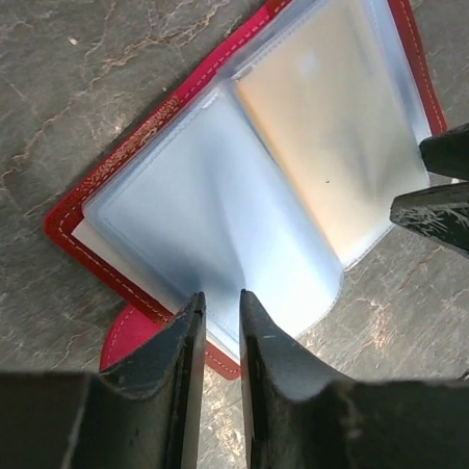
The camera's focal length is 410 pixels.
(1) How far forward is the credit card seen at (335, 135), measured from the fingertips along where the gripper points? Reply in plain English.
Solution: Along the tool axis, the credit card seen at (335, 135) sits beyond the tool tip by 5.1 centimetres.
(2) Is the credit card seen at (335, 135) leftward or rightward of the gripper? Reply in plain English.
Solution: To reach the credit card seen at (335, 135), the hand has to go right.
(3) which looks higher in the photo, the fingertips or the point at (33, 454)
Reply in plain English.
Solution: In the photo, the fingertips appear higher than the point at (33, 454).
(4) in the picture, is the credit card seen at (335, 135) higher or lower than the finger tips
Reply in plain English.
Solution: In the picture, the credit card seen at (335, 135) appears higher than the finger tips.
